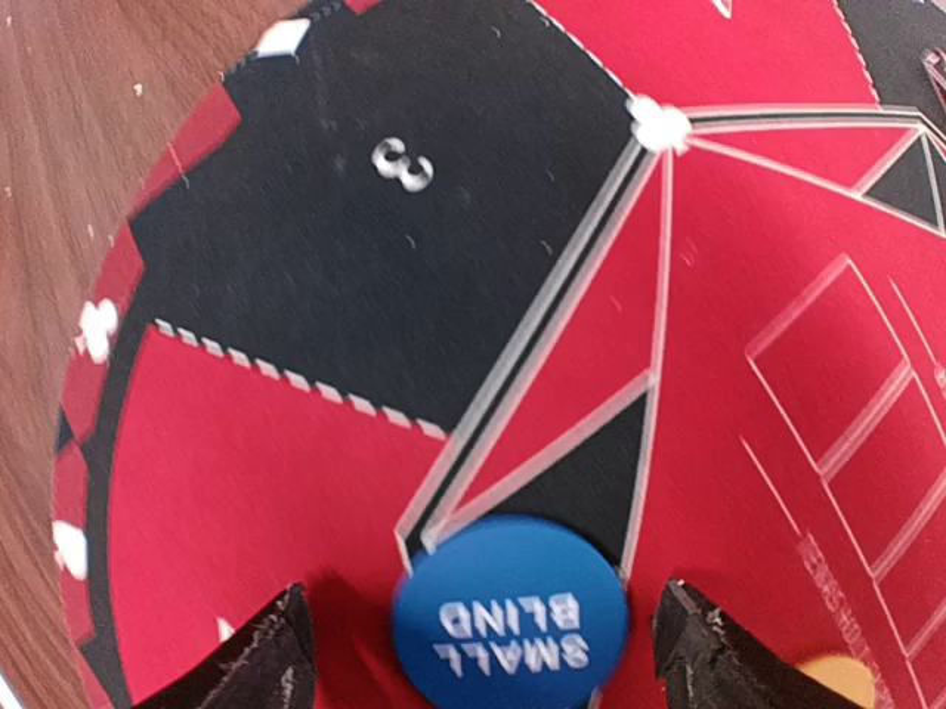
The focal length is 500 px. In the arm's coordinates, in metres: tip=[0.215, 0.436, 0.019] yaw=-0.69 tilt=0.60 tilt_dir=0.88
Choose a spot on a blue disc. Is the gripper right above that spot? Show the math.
Blue disc: at (513, 616)
Where the gripper would land: (488, 618)
Offset right in the picture ≈ 0.005 m
Offset up in the picture ≈ 0.000 m
Picture right, in the arm's axes = (cos(yaw), sin(yaw)) = (cos(-0.69), sin(-0.69)) = (0.771, -0.637)
Picture up, in the arm's axes = (-sin(yaw), cos(yaw)) = (0.637, 0.771)
Move = offset right · picture right + offset up · picture up = 0.005 · (0.771, -0.637) + 0.000 · (0.637, 0.771) = (0.004, -0.003) m
New position = tip + move = (0.215, 0.436) + (0.004, -0.003) = (0.219, 0.433) m
Length of the move = √(0.004² + (-0.003)²) = 0.005 m
Lined up (within 0.02 m)? 0.005 < 0.02, so yes
